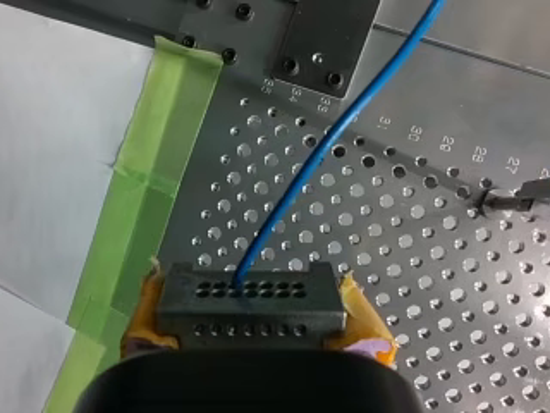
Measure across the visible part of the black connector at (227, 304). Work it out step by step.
Real size ≈ 4.1 cm
Endpoints: (158, 304), (342, 304)
Apparent size = 342 − 158 = 184 px
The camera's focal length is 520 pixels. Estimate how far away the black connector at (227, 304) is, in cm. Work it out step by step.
Depth = focal length × real size ÷ apparent size = 520 × 4.1 ÷ 184 = 11.6 cm
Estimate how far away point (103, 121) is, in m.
0.37
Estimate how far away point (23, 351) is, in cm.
39.5
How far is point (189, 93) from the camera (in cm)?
35.7
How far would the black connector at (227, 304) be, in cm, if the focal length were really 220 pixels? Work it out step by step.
Depth = focal length × real size ÷ apparent size = 220 × 4.1 ÷ 184 = 4.9 cm
